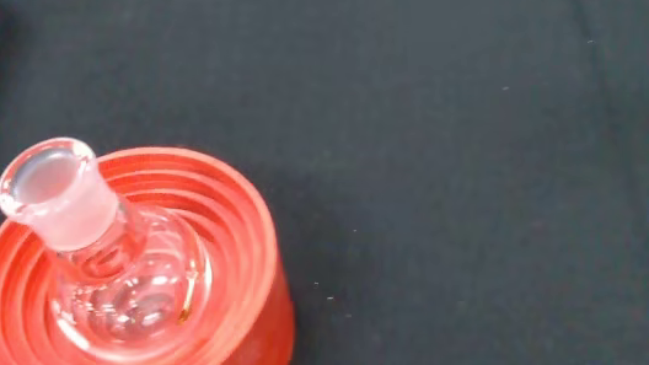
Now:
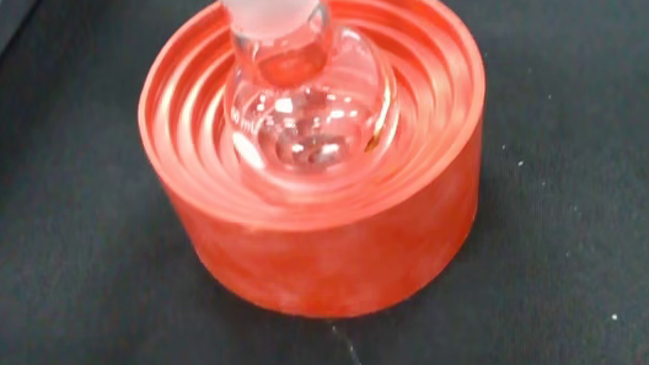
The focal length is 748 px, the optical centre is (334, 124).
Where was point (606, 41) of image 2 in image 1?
[402, 171]
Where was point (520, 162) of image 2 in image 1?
[329, 297]
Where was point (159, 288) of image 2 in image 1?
out of view
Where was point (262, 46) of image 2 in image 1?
[76, 253]
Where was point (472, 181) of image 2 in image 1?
[280, 331]
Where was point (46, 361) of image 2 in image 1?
out of view
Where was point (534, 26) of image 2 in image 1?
[342, 161]
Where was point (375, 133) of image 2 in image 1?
[188, 304]
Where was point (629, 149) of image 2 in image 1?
[420, 274]
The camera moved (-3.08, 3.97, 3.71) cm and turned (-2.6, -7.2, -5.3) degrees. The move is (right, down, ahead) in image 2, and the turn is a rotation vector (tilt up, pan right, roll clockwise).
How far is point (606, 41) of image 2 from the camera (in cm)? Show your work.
In image 1: (402, 171)
Lens distortion: small
Corrected for the turn = (402, 171) rotated by (2.6, 7.2, 5.3) degrees = (495, 148)
Disparity in x = 495 - 606 = -111 px
Pixels from centre = 495 - 334 = 161 px
Depth = (focal length * move right - pixels from centre * move ahead) / disparity = (748 * (-3.08) - 161 * 3.71) / (-111) = (-2303.84 - 597.31) / (-111) = -2901.15 / (-111) = 26.1 cm
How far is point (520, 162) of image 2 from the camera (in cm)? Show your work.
In image 1: (329, 297)
Lens distortion: small
Corrected for the turn = (329, 297) rotated by (2.6, 7.2, 5.3) degrees = (408, 266)
Disparity in x = 408 - 520 = -112 px
Pixels from centre = 408 - 334 = 74 px
Depth = (focal length * move right - pixels from centre * move ahead) / disparity = (748 * (-3.08) - 74 * 3.71) / (-112) = (-2303.84 - 274.54) / (-112) = -2578.38 / (-112) = 23.0 cm
